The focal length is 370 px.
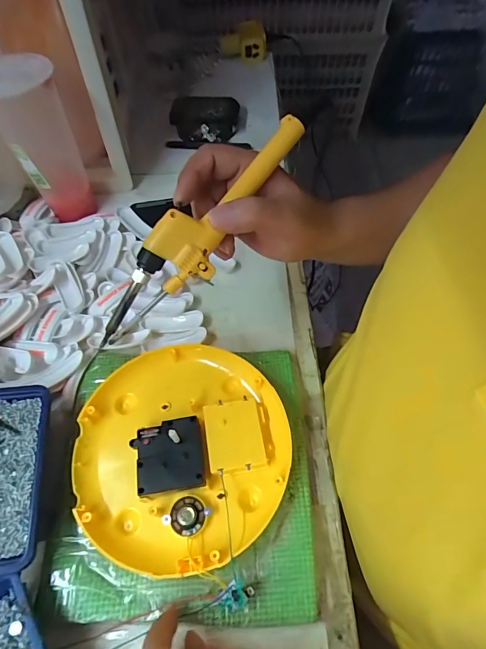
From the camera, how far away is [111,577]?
29.6 cm

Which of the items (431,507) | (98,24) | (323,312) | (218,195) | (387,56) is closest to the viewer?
(431,507)

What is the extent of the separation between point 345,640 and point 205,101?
70.9cm

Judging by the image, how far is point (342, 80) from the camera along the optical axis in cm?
148.3

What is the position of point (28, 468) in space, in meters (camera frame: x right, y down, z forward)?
(-0.176, 0.117, 0.306)

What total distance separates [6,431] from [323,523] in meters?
0.283

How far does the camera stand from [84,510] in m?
0.298

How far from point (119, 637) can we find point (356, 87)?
5.788 ft

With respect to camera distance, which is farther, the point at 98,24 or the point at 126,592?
the point at 98,24

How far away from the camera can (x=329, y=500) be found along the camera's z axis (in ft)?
1.095

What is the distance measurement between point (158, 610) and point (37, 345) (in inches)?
10.92

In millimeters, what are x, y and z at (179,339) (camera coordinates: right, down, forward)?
(-71, 17, 418)

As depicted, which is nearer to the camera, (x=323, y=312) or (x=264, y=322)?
(x=264, y=322)

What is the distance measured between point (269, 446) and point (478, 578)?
163 mm

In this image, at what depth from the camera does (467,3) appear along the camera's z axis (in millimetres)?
1490

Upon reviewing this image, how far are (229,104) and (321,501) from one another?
60.1 centimetres

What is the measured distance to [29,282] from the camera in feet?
1.481

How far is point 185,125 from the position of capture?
0.597 metres

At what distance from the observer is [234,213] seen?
258 mm

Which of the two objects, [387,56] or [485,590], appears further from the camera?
[387,56]

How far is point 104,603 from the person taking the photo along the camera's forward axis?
11.31 inches

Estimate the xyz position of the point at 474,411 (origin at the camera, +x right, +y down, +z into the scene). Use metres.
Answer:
(0.122, 0.046, 0.198)

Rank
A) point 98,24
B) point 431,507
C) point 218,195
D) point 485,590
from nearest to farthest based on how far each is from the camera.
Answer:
point 485,590 < point 431,507 < point 218,195 < point 98,24
